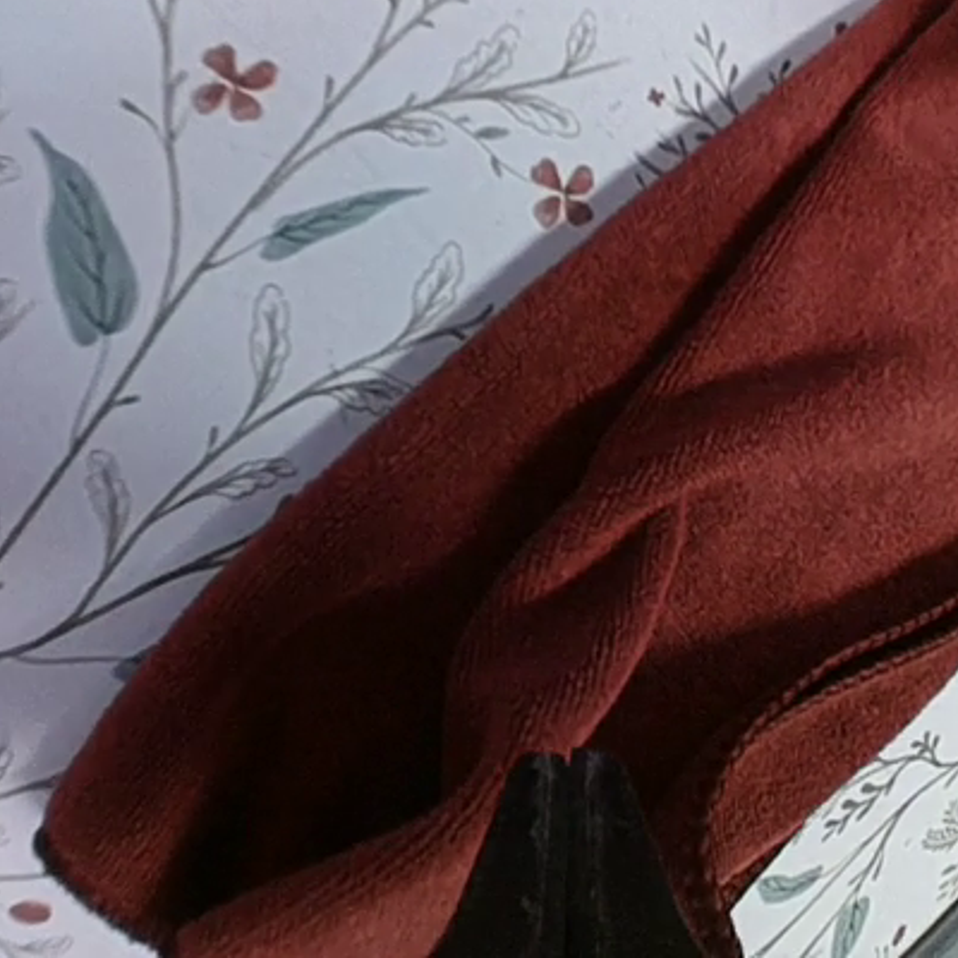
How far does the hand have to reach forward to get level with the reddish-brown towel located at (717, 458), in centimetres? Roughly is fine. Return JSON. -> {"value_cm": 6}
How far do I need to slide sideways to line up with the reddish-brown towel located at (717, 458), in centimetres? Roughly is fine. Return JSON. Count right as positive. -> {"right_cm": 3}
